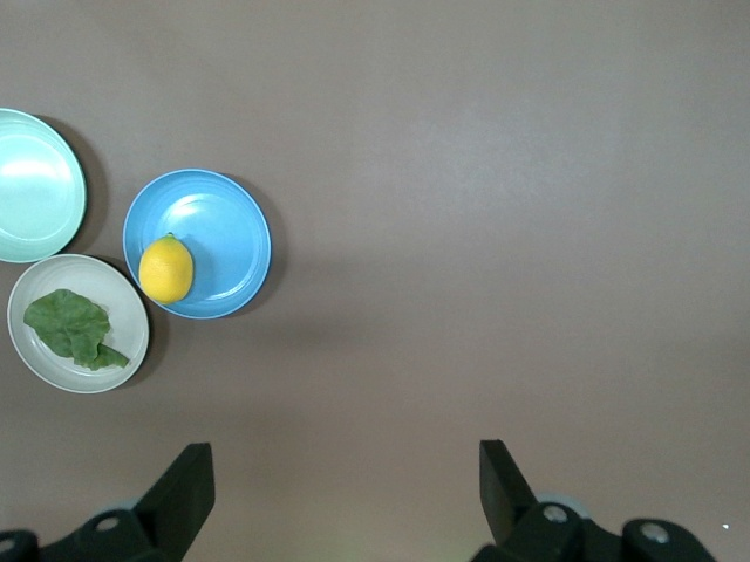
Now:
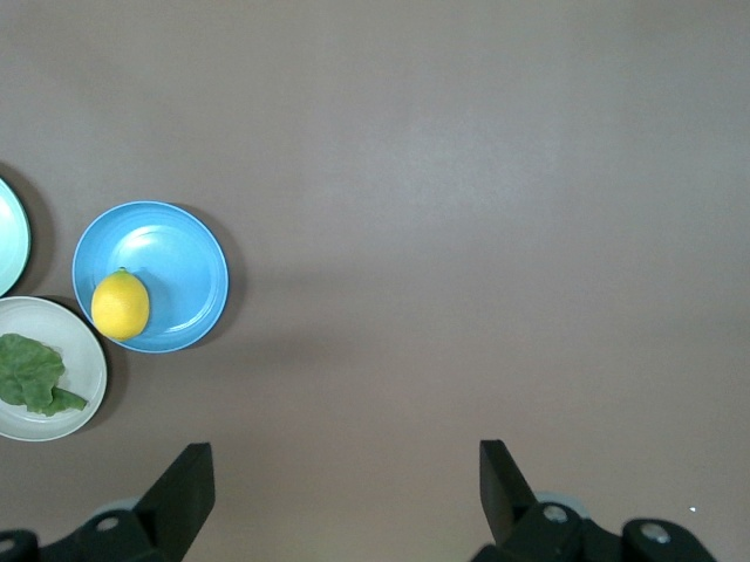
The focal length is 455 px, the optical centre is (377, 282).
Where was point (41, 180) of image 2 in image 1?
[99, 143]
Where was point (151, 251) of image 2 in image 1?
[198, 219]
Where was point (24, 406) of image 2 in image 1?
[71, 359]
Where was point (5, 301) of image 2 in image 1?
[60, 257]
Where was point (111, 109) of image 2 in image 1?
[170, 77]
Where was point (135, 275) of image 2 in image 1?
[181, 242]
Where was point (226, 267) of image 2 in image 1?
[269, 240]
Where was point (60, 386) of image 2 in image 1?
[105, 343]
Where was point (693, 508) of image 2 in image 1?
[725, 525]
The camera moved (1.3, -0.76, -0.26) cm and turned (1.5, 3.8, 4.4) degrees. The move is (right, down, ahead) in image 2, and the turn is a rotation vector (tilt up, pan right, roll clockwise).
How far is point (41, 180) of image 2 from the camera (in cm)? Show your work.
In image 1: (99, 143)
Lens distortion: small
Corrected for the turn = (99, 143) rotated by (-1.5, -3.8, -4.4) degrees = (48, 174)
Disparity in x = 48 - 41 = 7 px, too small to triangulate
Estimated depth ≈ 59.4 cm
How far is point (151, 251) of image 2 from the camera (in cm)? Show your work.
In image 1: (198, 219)
Lens distortion: small
Corrected for the turn = (198, 219) rotated by (-1.5, -3.8, -4.4) degrees = (159, 245)
Disparity in x = 159 - 151 = 8 px, too small to triangulate
Estimated depth ≈ 60.0 cm
